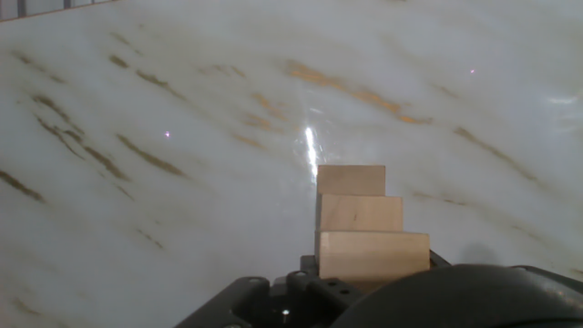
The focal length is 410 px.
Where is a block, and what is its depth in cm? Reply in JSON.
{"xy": [355, 213], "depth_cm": 24.3}
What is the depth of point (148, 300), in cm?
33.9
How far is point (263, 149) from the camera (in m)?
0.348
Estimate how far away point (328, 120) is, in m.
0.348
